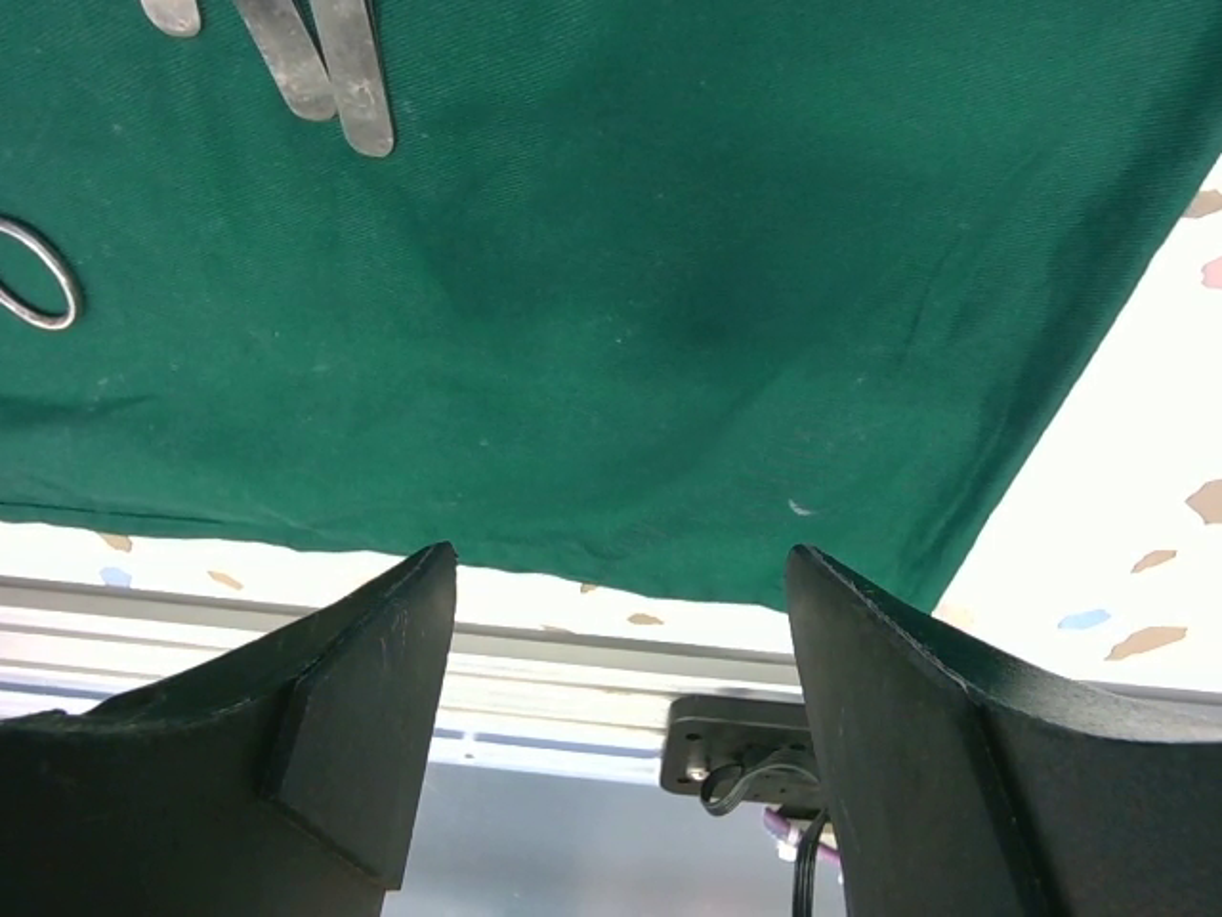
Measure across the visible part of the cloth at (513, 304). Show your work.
Actual size: about 23.0 cm
Opposite edges: (88, 304), (1121, 304)
Size in the image = 1121 - 88 = 1033 px
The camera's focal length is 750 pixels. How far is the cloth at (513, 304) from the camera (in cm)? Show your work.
Distance from the camera = focal length * actual size / size in the image = 750 * 23.0 / 1033 = 16.7 cm
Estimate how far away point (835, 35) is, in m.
0.127
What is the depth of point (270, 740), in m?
0.072
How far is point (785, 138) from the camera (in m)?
0.140
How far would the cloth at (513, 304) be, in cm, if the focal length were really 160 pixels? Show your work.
Distance from the camera = focal length * actual size / size in the image = 160 * 23.0 / 1033 = 3.6 cm
